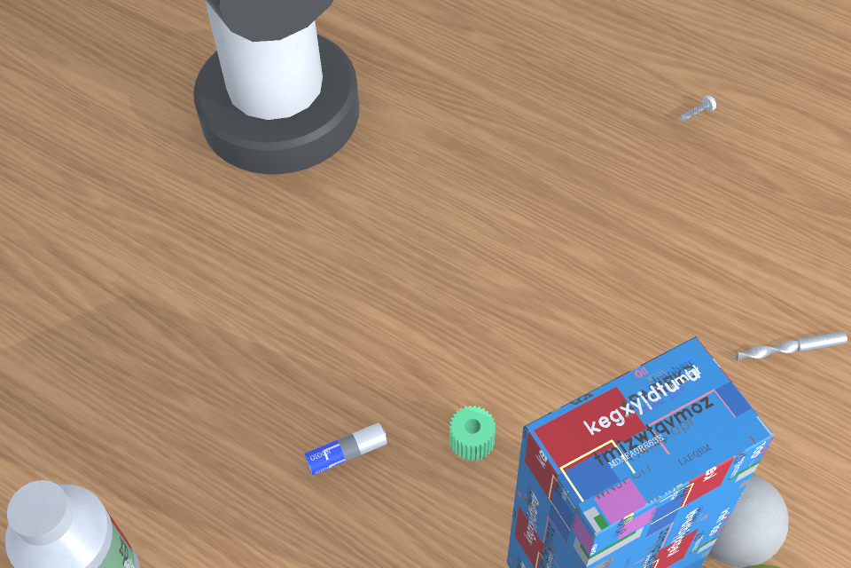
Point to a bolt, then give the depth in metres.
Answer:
(705, 105), 0.845 metres

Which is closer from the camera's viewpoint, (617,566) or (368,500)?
(617,566)

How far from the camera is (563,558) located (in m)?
0.55

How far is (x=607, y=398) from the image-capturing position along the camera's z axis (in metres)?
0.52

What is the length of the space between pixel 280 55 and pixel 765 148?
0.36 metres

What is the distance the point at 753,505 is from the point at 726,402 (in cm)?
13.8

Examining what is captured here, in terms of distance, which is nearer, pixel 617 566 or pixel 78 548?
pixel 617 566

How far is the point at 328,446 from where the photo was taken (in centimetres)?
69.6

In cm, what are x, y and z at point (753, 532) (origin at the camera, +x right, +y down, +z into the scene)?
(18.0, 13.6, 62.6)

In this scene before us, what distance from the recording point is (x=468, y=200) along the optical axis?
0.81 m

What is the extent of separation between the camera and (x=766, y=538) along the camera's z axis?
24.70 inches

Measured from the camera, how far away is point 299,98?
2.634 feet

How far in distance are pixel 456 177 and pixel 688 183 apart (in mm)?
166

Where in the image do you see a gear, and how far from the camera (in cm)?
[468,426], 70.5 cm

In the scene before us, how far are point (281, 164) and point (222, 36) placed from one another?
0.10 meters

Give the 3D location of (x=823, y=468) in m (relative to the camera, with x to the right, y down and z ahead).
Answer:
(0.244, 0.112, 0.697)

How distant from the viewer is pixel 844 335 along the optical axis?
737 mm

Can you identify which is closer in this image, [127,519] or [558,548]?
[558,548]

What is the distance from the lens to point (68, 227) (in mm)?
806
